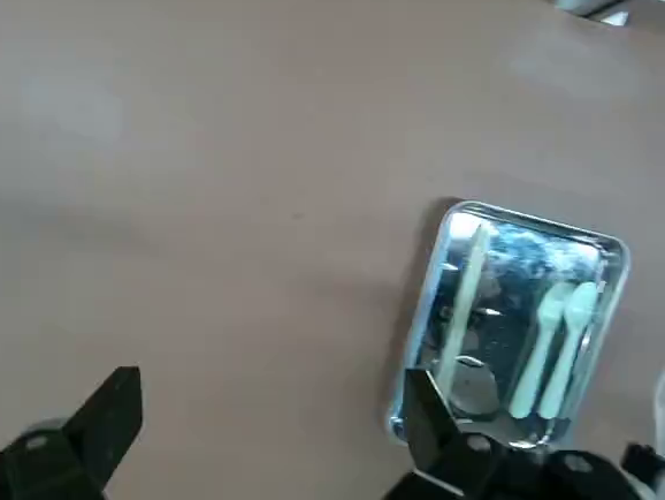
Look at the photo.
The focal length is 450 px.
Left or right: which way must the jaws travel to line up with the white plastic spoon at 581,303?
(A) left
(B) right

B

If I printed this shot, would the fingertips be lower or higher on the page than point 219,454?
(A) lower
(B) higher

B

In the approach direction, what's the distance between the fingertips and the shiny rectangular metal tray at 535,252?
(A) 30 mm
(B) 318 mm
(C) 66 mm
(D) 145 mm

B

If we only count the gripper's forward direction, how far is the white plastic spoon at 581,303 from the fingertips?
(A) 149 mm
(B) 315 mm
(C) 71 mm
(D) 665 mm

B

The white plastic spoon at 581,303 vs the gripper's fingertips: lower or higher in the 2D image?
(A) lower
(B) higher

B

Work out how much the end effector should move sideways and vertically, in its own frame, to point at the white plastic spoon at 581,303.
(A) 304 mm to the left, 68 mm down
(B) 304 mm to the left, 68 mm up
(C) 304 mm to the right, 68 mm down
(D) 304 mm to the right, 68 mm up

C

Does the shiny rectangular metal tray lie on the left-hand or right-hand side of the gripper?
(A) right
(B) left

A

